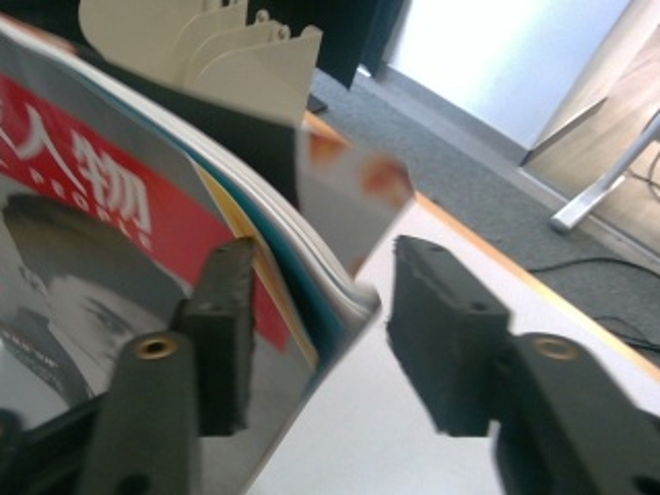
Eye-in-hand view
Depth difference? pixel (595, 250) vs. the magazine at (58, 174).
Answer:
1.45 metres.
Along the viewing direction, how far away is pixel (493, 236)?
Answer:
1.53 metres.
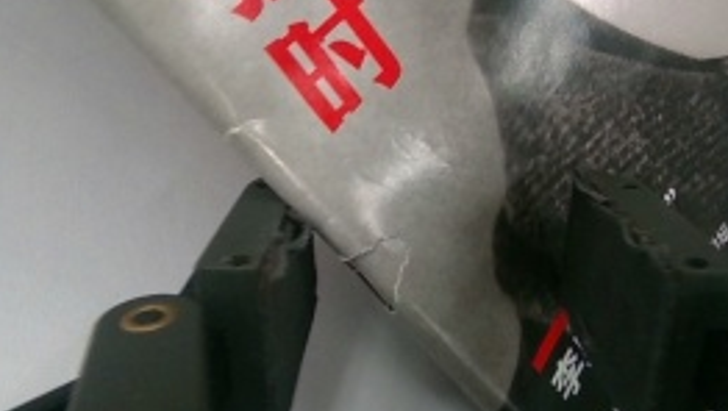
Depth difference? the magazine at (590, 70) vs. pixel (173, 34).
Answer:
0.02 metres.
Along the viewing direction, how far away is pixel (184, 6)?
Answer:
0.07 metres.
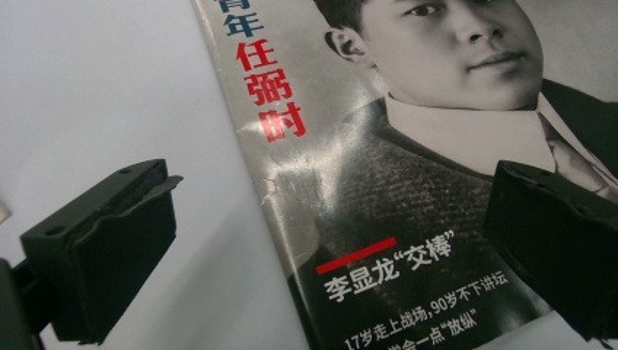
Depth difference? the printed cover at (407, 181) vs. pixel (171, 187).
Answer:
0.04 metres.
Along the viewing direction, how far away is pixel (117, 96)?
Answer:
0.15 metres.
